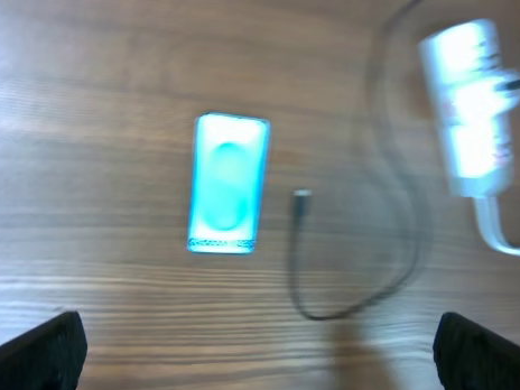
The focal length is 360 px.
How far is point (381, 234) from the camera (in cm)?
45.0
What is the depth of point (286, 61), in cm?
37.9
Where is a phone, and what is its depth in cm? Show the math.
Pixel: (232, 136)
Endpoints: (222, 253), (233, 114)
Size in pixels = sqrt((233 - 222)^2 + (253 - 114)^2) = 139 px
Real size ≈ 14.7 cm
Depth = focal length * real size / size in pixels = 360 * 14.7 / 139 = 38.1 cm
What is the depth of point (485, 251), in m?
0.501
